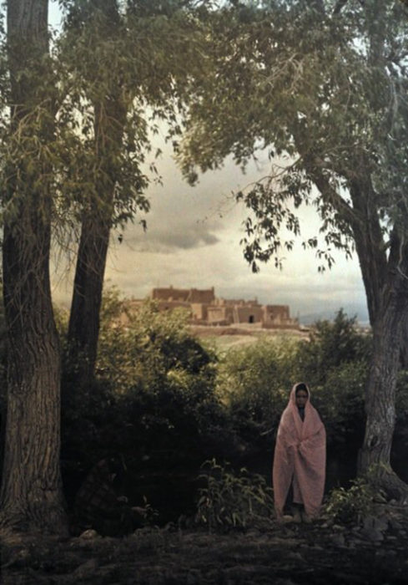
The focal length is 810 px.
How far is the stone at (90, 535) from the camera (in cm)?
675.8
